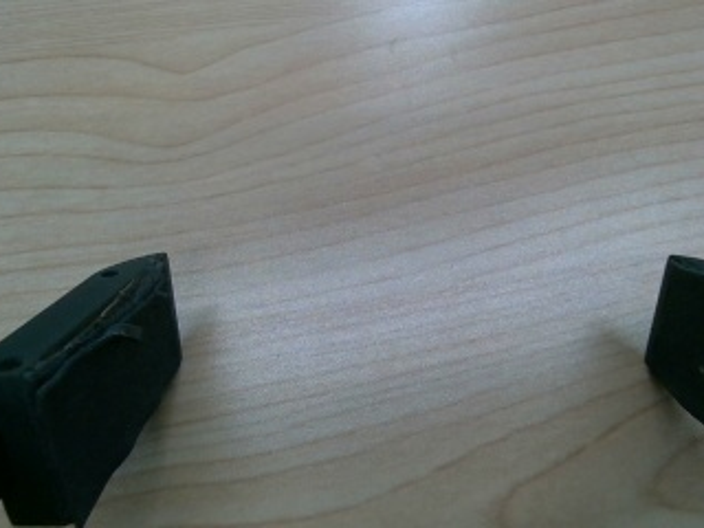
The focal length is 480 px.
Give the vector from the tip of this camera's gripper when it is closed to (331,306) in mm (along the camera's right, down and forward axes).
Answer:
(-17, 2, -13)

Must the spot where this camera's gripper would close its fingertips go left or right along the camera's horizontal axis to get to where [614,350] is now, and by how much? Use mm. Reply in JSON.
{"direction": "right", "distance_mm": 39}

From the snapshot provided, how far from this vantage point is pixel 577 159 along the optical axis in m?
0.112

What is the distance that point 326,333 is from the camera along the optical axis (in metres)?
0.097

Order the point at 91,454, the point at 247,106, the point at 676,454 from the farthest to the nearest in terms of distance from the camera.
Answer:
the point at 247,106 → the point at 676,454 → the point at 91,454

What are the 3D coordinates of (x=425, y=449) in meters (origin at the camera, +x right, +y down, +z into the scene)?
(0.014, 0.034, 0.087)

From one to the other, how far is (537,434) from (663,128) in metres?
0.083

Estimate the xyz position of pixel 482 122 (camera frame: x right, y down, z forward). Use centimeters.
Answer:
(3.3, -3.5, 11.8)

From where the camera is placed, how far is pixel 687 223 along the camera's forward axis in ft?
0.343

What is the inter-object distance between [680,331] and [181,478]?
0.288 ft

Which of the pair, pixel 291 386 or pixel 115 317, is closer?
pixel 115 317

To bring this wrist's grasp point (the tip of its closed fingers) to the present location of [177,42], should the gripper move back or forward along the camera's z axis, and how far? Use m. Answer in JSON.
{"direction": "forward", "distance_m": 0.020}

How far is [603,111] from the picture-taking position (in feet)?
0.389

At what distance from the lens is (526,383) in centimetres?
9.1

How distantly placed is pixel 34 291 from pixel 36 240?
13mm

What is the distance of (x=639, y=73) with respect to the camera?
0.405 ft

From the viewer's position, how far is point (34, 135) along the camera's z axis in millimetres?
120

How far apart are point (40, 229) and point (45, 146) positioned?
0.024 m

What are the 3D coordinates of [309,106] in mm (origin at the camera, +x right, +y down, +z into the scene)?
(-11, -40, 121)

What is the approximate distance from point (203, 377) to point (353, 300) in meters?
0.033

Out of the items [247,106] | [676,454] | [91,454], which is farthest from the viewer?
[247,106]

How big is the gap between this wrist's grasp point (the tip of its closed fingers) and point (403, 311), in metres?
0.015

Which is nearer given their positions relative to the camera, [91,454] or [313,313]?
[91,454]

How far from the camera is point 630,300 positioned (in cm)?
9.7

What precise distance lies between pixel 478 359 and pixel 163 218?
7.5cm

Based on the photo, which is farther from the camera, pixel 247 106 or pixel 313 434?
pixel 247 106

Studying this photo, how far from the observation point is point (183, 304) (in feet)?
0.329
